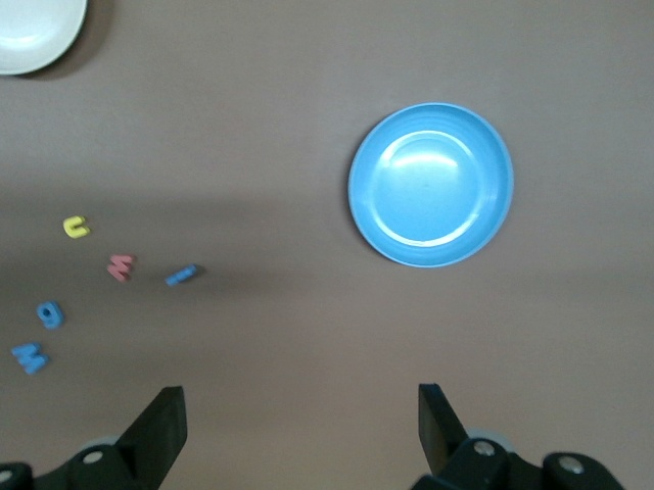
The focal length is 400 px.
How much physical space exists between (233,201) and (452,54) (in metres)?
0.318

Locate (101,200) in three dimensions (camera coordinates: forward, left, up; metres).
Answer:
(0.489, 0.283, 0.057)

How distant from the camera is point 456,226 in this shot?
502 mm

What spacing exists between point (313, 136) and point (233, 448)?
448 millimetres

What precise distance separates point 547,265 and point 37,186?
2.164 ft

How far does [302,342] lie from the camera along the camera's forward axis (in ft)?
1.752

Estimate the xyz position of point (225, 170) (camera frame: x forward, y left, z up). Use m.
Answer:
(0.487, 0.128, 0.093)

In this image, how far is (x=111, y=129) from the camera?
472mm

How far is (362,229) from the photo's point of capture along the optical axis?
1.584 ft

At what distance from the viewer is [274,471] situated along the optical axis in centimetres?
57.2

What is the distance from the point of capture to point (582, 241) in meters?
0.519

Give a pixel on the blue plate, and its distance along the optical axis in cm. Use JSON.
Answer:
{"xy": [430, 184], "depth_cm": 49.3}

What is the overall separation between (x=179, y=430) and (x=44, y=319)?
48.5 cm

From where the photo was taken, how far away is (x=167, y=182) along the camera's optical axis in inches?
19.18

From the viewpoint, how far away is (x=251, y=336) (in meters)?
0.530

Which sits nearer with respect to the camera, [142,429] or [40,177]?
[142,429]

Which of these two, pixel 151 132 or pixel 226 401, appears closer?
pixel 151 132
